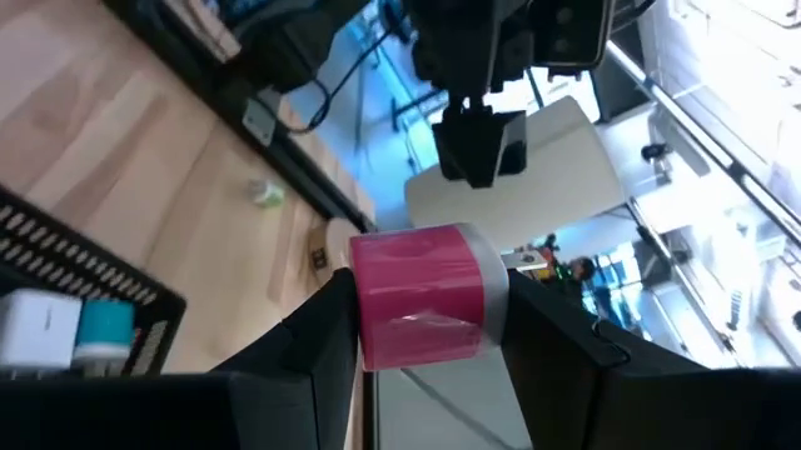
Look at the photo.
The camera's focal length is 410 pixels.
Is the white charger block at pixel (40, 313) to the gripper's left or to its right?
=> Should be left.
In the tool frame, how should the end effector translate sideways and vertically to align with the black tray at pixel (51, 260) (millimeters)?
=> It's 244 mm left and 64 mm down in the gripper's frame.
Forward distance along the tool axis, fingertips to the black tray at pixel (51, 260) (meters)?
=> Roughly 0.149 m ahead of the tips.
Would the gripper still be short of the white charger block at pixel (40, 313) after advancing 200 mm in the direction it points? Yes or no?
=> no
